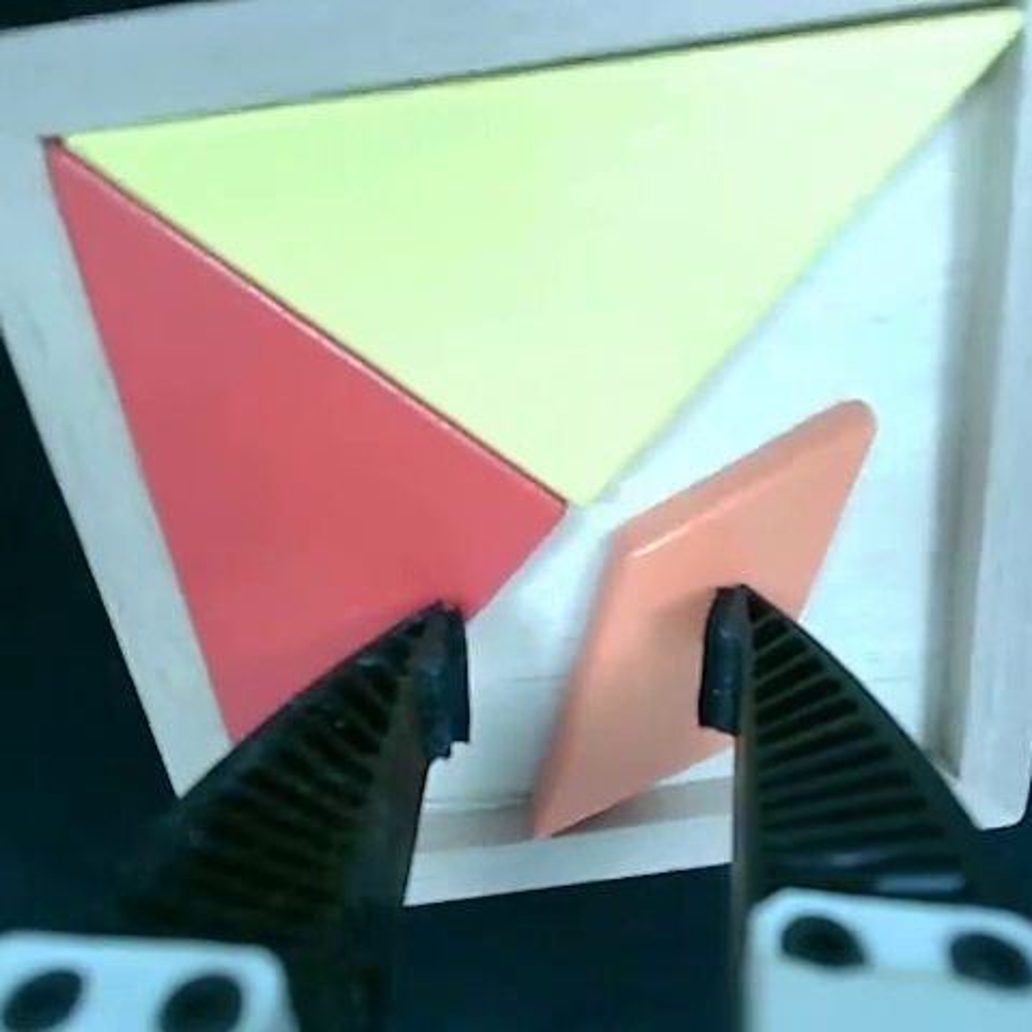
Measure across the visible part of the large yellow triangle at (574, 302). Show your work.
True size ≈ 5.0 cm
Edges: (542, 71), (600, 487)
Apparent size = √((600 - 542)² + (487 - 71)²) = 420 px
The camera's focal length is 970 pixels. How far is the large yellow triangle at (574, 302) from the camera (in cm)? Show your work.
Distance = focal length · true size / apparent size = 970 · 5.0 / 420 = 11.5 cm
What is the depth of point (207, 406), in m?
0.12
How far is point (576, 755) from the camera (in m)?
0.15
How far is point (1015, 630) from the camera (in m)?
0.14
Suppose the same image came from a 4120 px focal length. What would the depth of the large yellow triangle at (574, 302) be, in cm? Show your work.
Distance = focal length · true size / apparent size = 4120 · 5.0 / 420 = 49.0 cm
